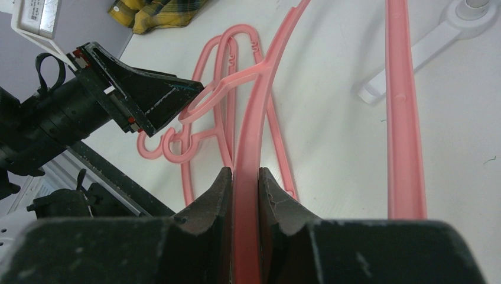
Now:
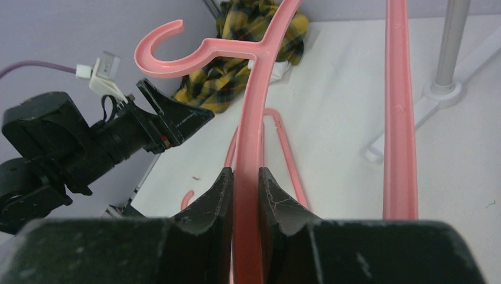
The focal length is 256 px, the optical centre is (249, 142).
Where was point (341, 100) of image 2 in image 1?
[336, 19]
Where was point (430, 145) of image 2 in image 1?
[437, 86]
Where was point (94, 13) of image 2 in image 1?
out of view
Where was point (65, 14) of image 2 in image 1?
out of view
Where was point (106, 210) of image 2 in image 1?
hidden
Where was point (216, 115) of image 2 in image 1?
[177, 29]
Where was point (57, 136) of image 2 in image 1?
moved
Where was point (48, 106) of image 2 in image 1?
moved
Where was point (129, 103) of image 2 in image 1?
moved
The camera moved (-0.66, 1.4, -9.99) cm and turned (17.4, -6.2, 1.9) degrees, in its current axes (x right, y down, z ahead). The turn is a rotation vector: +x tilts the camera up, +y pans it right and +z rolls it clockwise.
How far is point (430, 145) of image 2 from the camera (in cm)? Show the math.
In image 1: (437, 86)
Lens distortion: small
Without the rotation = (437, 86) rotated by (-17.4, 6.2, -1.9) degrees = (477, 156)
Disparity in x = 477 - 430 = 47 px
Pixels from centre = 477 - 249 = 228 px
Depth = (focal length · move right - pixels from centre · move ahead) / disparity = (256 · (-0.66) - 228 · (-9.99)) / 47 = (-168.96 - (-2277.72)) / 47 = 2108.76 / 47 = 44.9 cm
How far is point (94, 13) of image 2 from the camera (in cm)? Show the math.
In image 1: out of view, so can't triangulate
Estimated depth ≈ 62.1 cm
